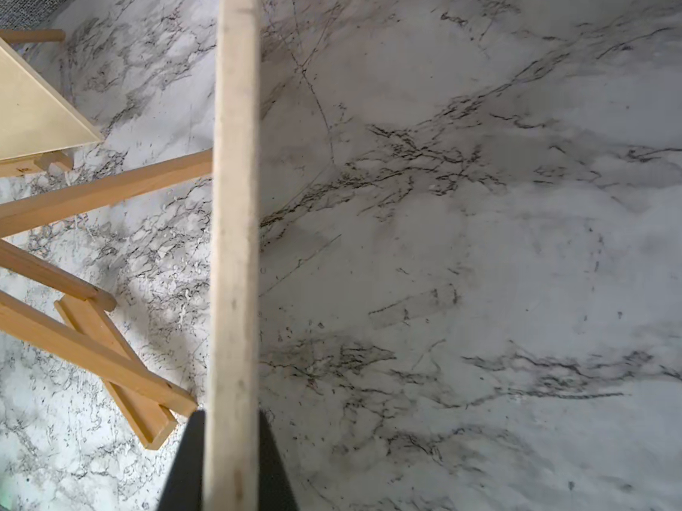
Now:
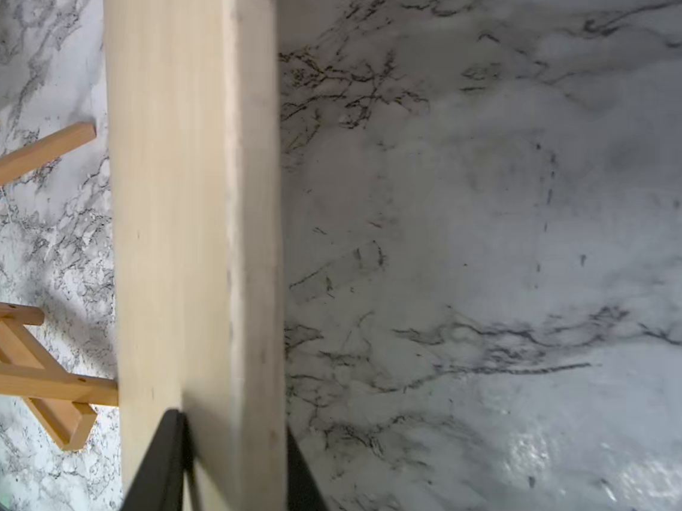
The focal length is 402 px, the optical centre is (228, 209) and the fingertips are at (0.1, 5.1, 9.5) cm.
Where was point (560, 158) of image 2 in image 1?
[606, 240]
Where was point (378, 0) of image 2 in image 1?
[471, 107]
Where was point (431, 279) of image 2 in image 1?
[497, 318]
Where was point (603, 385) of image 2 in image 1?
[632, 410]
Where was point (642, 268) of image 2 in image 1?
[663, 325]
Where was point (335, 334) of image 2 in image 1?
[408, 356]
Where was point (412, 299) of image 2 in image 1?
[480, 333]
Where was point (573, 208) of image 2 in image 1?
[614, 277]
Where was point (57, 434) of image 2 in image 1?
[142, 432]
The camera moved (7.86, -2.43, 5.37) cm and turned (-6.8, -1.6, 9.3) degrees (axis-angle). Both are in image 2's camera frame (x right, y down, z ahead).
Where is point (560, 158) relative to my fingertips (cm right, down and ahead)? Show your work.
In image 1: (606, 240)
Lens distortion: small
Corrected for the turn = (606, 240) rotated by (6.8, 1.6, -9.3) degrees = (627, 128)
Disparity in x = 627 - 560 = 67 px
Pixels from centre = 627 - 228 = 399 px
Depth = (focal length * move right - pixels from centre * move ahead) / disparity = (402 * 7.86 - 399 * 5.37) / 67 = (3159.72 - 2142.63) / 67 = 1017.09 / 67 = 15.2 cm
Right of the camera = (x - centre x) * depth / focal length = (560 - 228) * 15.2 / 402 = 12.6 cm
Down from the camera = (y - centre y) * depth / focal length = (158 - 209) * 15.2 / 402 = -1.9 cm
From the fingertips = (right, down, depth) - fingertips = (12.6, -1.9, 15.2) - (0.1, 5.1, 9.5) = (12.5, -7.0, 5.7) cm
Would closing now pinch that exact spot? no
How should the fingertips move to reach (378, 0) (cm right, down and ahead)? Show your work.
In image 1: (471, 107)
Lens distortion: small
Corrected for the turn = (471, 107) rotated by (6.8, 1.6, -9.3) degrees = (473, 10)
Disparity in x = 473 - 378 = 95 px
Pixels from centre = 473 - 228 = 245 px
Depth = (focal length * move right - pixels from centre * move ahead) / disparity = (402 * 7.86 - 245 * 5.37) / 95 = (3159.72 - 1315.65) / 95 = 1844.07 / 95 = 19.4 cm
Right of the camera ≈ 7.3 cm
Down from the camera ≈ -9.4 cm
From the fingertips = (right, down, depth) - fingertips = (7.3, -9.4, 19.4) - (0.1, 5.1, 9.5) = (7.2, -14.5, 9.9) cm
Would closing now pinch that exact spot? no
